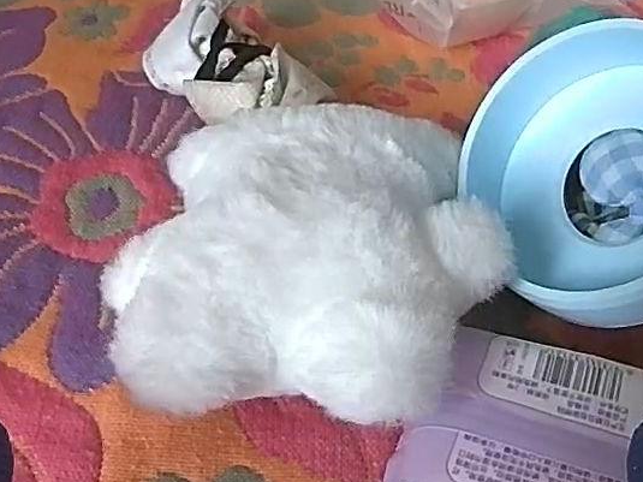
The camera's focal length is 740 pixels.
Rotating the image by a half turn, which half holds the light blue bowl at (606,75), right or left? -> Left
If the image is split into two equal columns numbered 0 and 1 from the left, which holds the light blue bowl at (606,75), column 0 or column 1? -> Column 1
